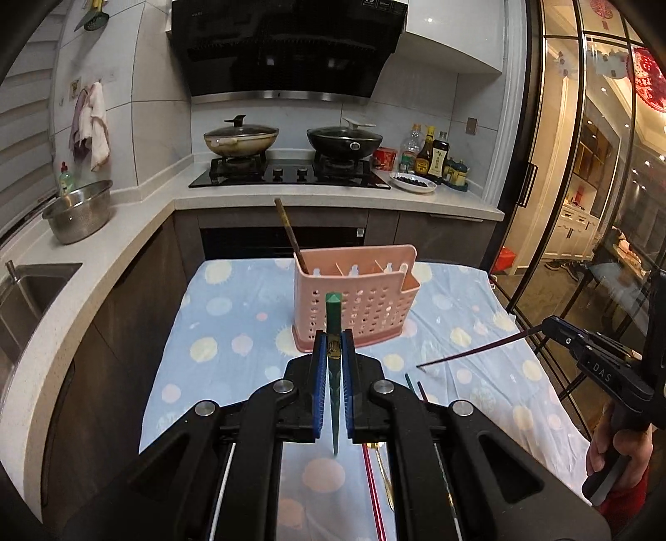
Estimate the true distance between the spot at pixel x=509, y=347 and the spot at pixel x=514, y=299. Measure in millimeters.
688
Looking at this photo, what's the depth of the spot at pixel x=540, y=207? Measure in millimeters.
1653
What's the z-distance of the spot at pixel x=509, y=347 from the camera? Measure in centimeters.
40.7
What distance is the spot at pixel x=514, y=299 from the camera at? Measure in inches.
36.5
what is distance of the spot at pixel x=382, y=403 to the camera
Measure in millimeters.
68
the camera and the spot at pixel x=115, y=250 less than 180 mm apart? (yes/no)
No.
